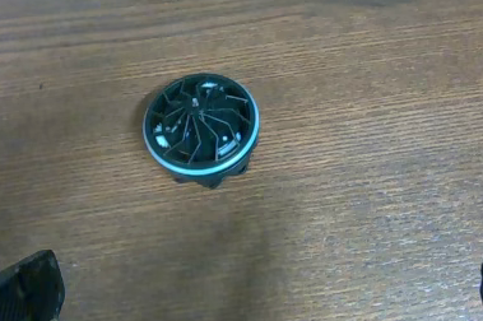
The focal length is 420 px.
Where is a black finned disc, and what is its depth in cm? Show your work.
Pixel: (200, 130)
Endpoints: (145, 123), (258, 130)
Size in pixels = √((258 - 145)² + (130 - 123)²) = 113 px
True size ≈ 5.2 cm
Distance from the camera = focal length × true size / size in pixels = 420 × 5.2 / 113 = 19.3 cm
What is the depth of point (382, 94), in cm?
21.9
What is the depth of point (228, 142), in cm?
18.1
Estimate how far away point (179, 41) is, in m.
0.24
